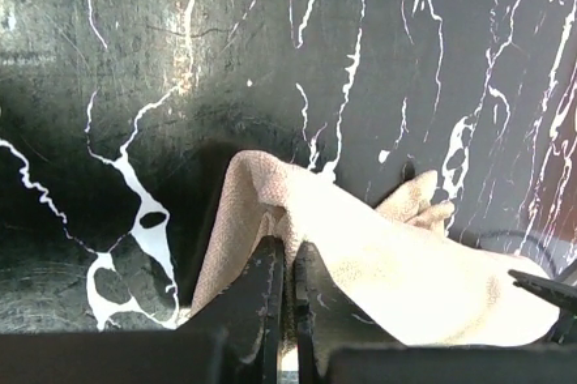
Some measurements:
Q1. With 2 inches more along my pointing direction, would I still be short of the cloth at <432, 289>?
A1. No.

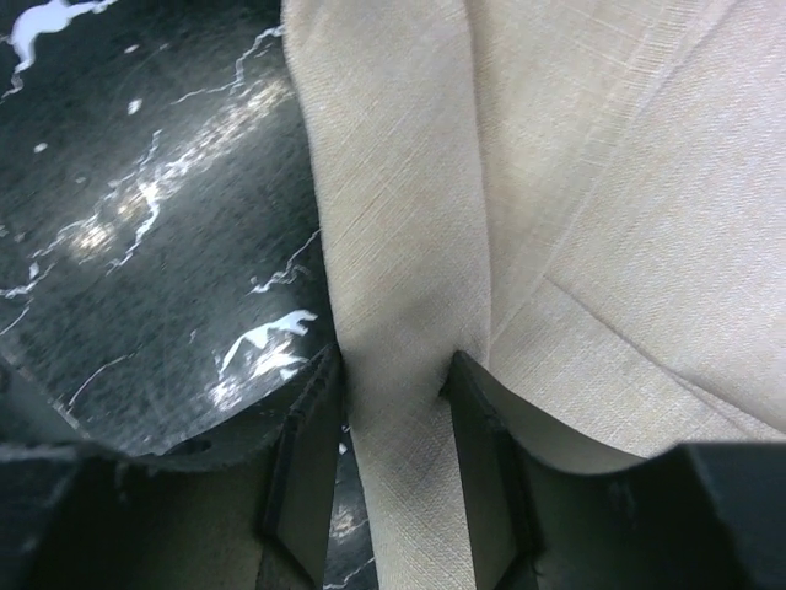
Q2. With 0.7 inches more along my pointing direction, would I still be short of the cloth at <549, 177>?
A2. Yes.

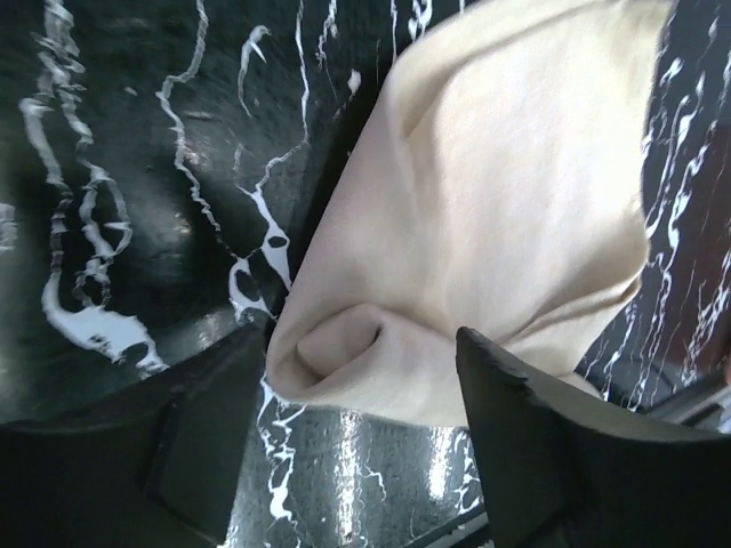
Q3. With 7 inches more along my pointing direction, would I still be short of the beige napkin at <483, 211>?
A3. No.

